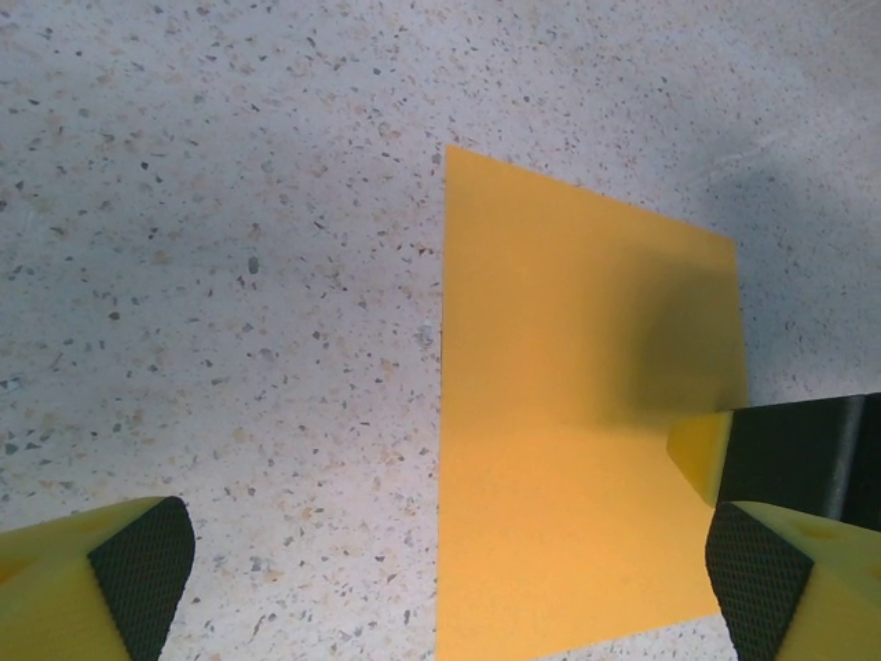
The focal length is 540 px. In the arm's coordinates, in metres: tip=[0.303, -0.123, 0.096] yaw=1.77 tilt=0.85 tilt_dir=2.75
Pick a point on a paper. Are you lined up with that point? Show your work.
Paper: pixel (592, 310)
Spot straight below the gripper: (299, 488)
Gap right in the picture ≈ 0.129 m
Gap up in the picture ≈ 0.072 m
Picture right, in the arm's axes = (cos(yaw), sin(yaw)) = (cos(1.77), sin(1.77)) = (-0.198, 0.980)
Picture up, in the arm's axes = (-sin(yaw), cos(yaw)) = (-0.980, -0.198)
Move = gap right * picture right + gap up * picture up = 0.129 * (-0.198, 0.980) + 0.072 * (-0.980, -0.198) = (-0.096, 0.112) m
Target = tip + move = (0.303, -0.123) + (-0.096, 0.112) = (0.207, -0.011) m
Distance to move = sqrt((-0.096)^2 + 0.112^2) = 0.148 m
Lined up (within 0.02 m)? 0.148 >= 0.02, so no
